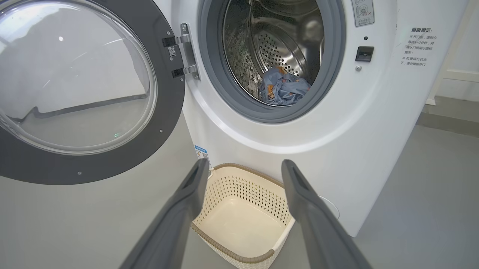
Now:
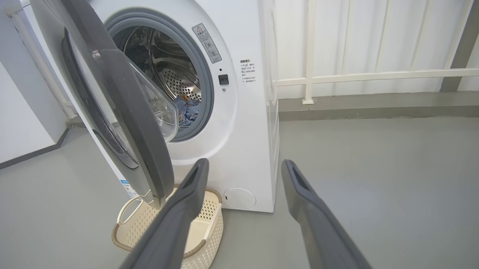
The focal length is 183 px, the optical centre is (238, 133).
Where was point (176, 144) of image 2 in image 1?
[260, 125]
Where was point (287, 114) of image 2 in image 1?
hidden
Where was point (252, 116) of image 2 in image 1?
[392, 116]
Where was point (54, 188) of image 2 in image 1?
hidden
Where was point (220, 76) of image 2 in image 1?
[360, 48]
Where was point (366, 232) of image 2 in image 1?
out of view
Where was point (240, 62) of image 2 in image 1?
[411, 30]
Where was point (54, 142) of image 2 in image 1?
[144, 91]
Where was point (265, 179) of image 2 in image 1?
[368, 199]
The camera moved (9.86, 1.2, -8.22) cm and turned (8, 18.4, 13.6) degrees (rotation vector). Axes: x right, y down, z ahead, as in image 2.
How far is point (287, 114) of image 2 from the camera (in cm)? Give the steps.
In image 1: hidden, so can't triangulate
Estimated depth ≈ 112.5 cm
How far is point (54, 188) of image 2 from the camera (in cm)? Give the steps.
In image 1: hidden, so can't triangulate
Estimated depth ≈ 89.6 cm
